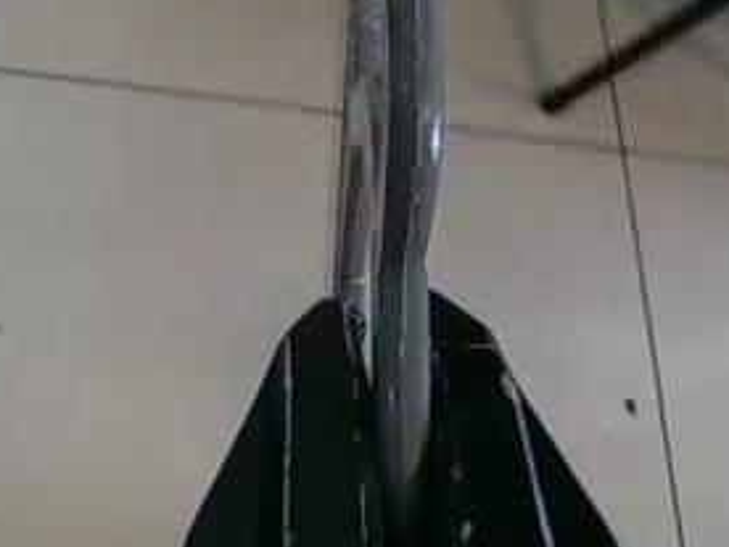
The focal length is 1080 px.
Could you estimate how far pixel (114, 149) is from the camera? Answer: approx. 85.2 centimetres
quick q: pixel (548, 474) under 4.3 centimetres from the cam? Return a boolean. Answer: false
Would pixel (553, 40) be more than 200 centimetres from the camera in this shot? Return a boolean. Answer: false
Find the depth of pixel (202, 51). Answer: approx. 89.5 centimetres
